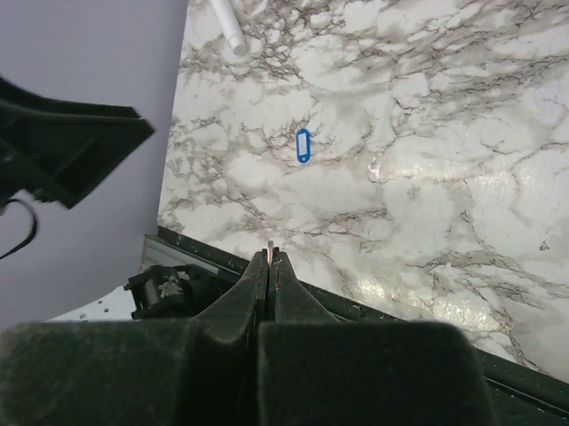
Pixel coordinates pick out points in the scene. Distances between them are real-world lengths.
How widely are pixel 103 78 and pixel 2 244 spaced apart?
0.357 m

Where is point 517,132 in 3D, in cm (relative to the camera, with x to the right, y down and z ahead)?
(21.5, -7.7, 32.1)

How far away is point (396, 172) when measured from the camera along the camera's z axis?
40.0cm

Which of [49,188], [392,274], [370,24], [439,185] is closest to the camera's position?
[49,188]

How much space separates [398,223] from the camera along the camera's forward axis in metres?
0.395

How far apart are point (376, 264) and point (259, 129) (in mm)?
290

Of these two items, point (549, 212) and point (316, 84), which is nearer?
point (549, 212)

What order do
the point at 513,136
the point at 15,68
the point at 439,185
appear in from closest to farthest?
the point at 513,136 < the point at 439,185 < the point at 15,68

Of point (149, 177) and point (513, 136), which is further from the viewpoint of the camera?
point (149, 177)

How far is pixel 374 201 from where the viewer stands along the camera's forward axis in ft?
1.367

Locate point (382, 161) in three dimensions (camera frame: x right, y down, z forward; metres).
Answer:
(0.113, -0.064, 0.413)

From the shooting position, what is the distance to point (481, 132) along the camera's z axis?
1.122 ft

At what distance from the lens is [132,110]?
1.138 feet

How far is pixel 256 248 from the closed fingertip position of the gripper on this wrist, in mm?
404

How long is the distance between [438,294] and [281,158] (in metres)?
0.288

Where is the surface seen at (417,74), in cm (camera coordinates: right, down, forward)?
(14.7, -15.8, 39.0)

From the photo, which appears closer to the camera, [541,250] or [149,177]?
[541,250]

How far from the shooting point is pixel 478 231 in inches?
13.33

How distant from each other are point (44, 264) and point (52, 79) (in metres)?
0.342

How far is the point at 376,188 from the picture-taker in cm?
41.6

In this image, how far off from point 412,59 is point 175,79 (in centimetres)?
57.1

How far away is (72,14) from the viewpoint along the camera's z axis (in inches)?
24.58

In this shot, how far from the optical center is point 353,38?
451mm

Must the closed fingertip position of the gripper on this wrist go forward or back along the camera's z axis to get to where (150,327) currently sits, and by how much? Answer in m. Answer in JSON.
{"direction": "back", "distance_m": 0.116}

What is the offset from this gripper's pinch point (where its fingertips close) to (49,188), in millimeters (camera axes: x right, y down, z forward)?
(-155, -38, 86)

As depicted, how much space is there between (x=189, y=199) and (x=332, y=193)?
0.338 m

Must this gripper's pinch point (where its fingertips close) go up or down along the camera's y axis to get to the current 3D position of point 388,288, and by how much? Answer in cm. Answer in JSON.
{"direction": "down", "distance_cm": 6.5}
